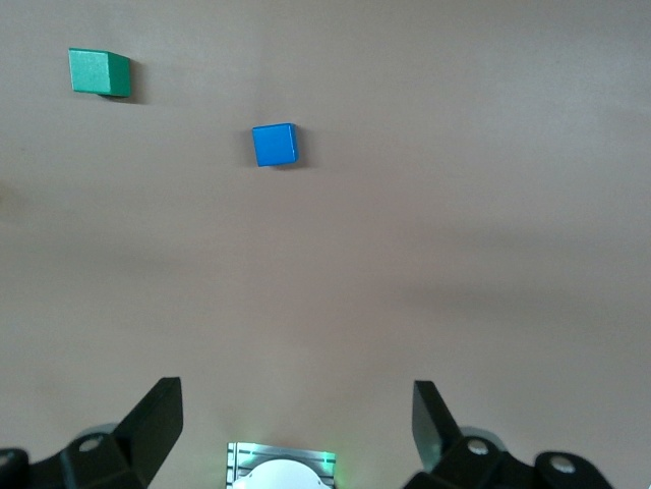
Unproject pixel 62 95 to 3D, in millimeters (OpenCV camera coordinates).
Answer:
(-366, -207, 536)

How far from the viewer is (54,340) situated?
652 millimetres

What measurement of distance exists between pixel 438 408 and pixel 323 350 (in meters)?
0.536

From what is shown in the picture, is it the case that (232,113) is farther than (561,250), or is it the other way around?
(561,250)

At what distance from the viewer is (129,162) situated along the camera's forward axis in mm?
561

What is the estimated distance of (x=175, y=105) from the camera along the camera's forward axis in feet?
1.762

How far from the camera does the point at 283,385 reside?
668 millimetres

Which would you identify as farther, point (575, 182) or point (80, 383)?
point (80, 383)

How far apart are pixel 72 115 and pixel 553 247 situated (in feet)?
2.357

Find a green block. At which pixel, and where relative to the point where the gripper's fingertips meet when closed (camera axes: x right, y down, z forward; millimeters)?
[99, 72], offset (-270, -272, 315)

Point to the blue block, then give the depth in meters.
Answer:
(275,145), 0.505 meters

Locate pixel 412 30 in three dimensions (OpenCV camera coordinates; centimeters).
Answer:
(10.8, -27.7, 50.2)

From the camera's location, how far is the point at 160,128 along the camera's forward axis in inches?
21.52

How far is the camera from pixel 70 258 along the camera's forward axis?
0.608 m

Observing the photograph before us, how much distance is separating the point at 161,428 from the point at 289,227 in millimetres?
463

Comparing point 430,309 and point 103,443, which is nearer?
point 103,443

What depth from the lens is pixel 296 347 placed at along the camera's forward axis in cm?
64.5

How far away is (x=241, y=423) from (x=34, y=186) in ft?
1.652

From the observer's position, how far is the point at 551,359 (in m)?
0.640
